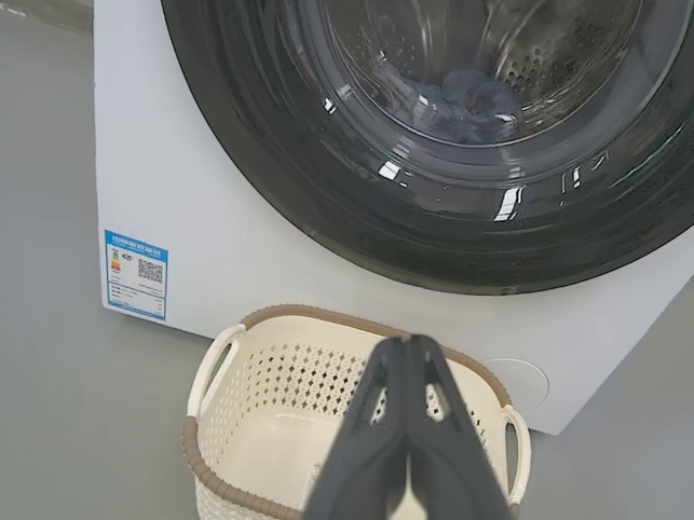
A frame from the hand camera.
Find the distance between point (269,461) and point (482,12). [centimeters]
47.1 centimeters
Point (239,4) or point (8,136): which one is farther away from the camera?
point (8,136)
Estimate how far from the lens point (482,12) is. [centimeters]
41.9 centimeters
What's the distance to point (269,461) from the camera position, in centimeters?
55.3 centimeters
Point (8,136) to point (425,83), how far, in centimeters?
71.2 centimeters
